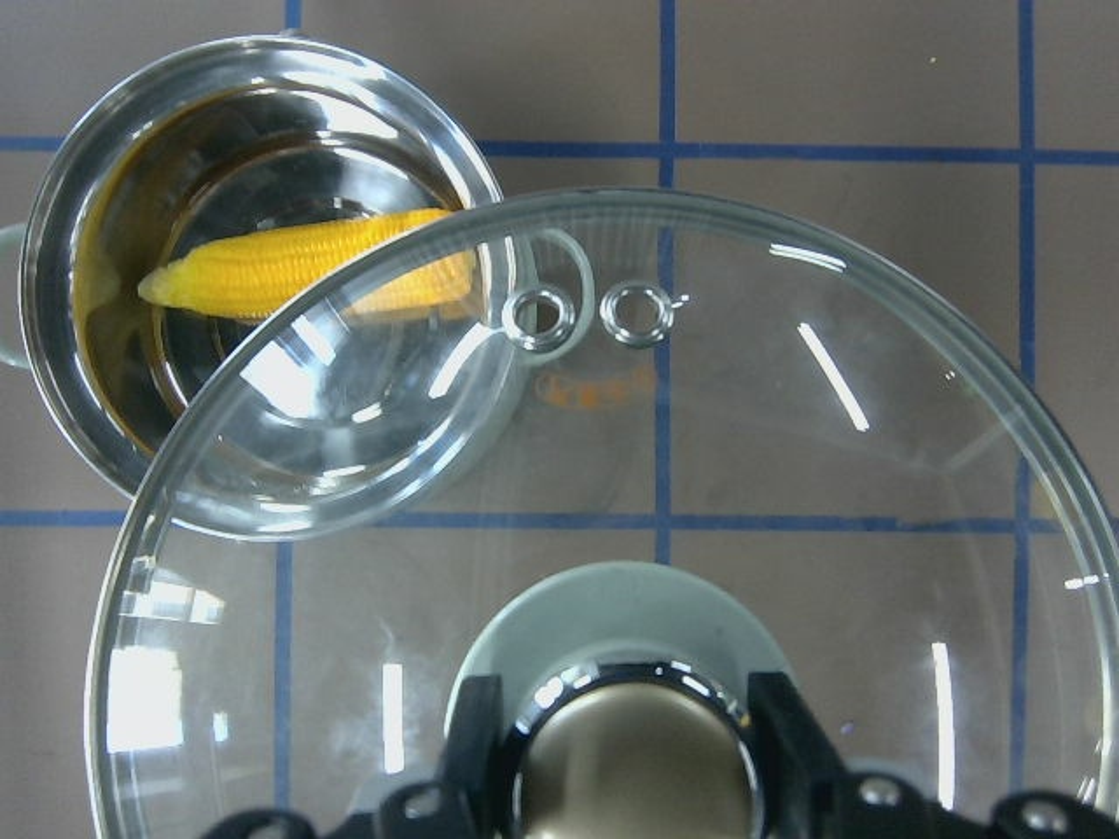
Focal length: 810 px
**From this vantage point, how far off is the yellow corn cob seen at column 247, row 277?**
About 16.8 inches

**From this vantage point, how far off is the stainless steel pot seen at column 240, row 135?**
About 17.1 inches

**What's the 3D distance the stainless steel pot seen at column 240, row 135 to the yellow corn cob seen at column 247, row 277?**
About 3.1 inches

